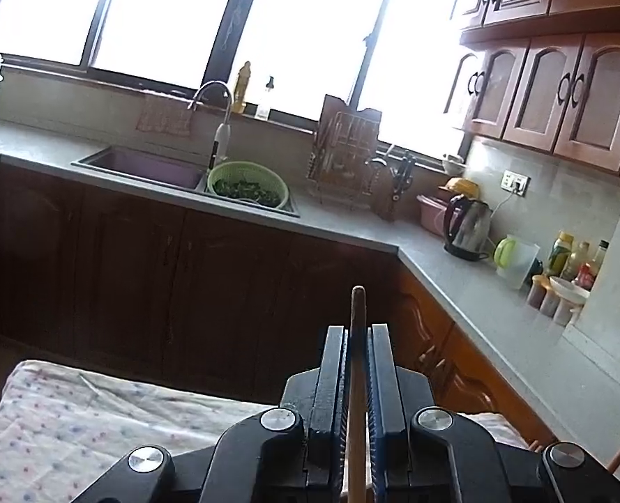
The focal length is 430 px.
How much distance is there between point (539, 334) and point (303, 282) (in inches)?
30.10

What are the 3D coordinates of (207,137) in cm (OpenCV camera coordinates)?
(-43.6, -47.1, 173.1)

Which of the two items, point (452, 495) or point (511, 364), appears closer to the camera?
point (452, 495)

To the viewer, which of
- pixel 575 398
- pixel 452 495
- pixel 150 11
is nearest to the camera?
pixel 452 495

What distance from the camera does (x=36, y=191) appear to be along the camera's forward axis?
1192 mm

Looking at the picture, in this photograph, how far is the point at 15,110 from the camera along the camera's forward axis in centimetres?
157.9

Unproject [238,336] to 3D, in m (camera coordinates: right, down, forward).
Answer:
(-0.252, 0.300, 1.484)

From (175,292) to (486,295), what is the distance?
0.988 metres

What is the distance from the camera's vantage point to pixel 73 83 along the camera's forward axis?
5.252 feet

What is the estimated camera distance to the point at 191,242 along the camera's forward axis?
1337 millimetres

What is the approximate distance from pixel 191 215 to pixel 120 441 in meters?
0.934

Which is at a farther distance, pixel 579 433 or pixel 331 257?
pixel 331 257

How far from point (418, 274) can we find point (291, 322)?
1.584 feet

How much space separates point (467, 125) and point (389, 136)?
48.9cm

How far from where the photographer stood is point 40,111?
160.4 centimetres

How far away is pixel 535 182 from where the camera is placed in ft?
5.138

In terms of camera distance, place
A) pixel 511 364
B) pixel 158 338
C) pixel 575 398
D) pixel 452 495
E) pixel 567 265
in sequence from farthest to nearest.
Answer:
pixel 158 338 → pixel 567 265 → pixel 511 364 → pixel 575 398 → pixel 452 495

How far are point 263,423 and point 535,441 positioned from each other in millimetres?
799

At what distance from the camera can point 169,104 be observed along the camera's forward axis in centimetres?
167.5

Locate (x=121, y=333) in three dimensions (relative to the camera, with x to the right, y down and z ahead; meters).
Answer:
(-0.679, 0.296, 1.422)

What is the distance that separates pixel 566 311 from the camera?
1061mm

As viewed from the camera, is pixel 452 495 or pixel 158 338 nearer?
pixel 452 495

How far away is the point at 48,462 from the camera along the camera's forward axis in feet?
1.211
